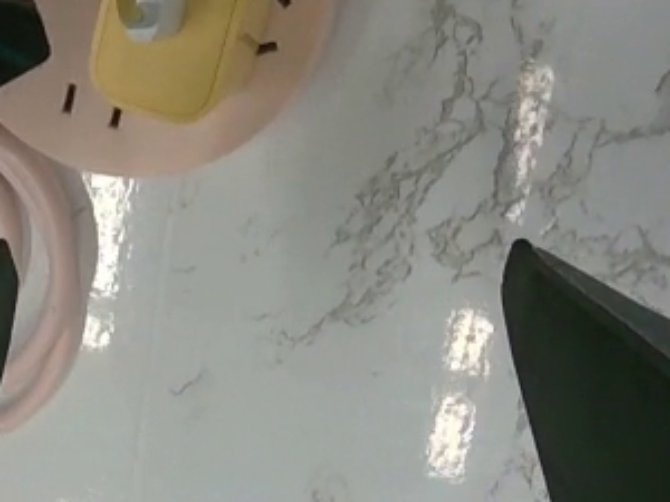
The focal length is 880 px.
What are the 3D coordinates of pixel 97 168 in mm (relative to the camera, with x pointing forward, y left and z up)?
(217, 60, 21)

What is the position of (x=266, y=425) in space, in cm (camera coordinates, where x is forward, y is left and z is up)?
(26.9, 2.1, -5.2)

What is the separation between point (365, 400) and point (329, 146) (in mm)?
76

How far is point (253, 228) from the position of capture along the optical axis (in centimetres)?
25.0

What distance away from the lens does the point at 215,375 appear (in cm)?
26.5

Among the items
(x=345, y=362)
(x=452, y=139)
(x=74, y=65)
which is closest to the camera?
(x=74, y=65)

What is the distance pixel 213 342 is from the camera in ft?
0.86

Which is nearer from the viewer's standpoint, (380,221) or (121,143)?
(121,143)

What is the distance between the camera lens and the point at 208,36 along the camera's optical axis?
16.4cm

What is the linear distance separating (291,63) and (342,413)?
111 mm

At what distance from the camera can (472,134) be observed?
0.779 feet

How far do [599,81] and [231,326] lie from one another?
0.12 metres

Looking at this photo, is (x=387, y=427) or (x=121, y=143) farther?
(x=387, y=427)

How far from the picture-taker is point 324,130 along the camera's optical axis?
9.43 inches

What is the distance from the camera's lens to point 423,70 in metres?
0.23

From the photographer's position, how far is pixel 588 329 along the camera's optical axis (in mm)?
114

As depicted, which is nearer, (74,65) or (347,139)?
(74,65)

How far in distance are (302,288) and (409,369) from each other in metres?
0.04

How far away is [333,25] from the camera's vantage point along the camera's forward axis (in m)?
0.23

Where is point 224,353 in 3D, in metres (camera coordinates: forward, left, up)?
(0.262, 0.033, -0.030)

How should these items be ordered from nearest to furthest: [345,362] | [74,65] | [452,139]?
1. [74,65]
2. [452,139]
3. [345,362]

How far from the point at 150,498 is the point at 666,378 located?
0.22 m

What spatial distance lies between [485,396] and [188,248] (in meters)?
0.10
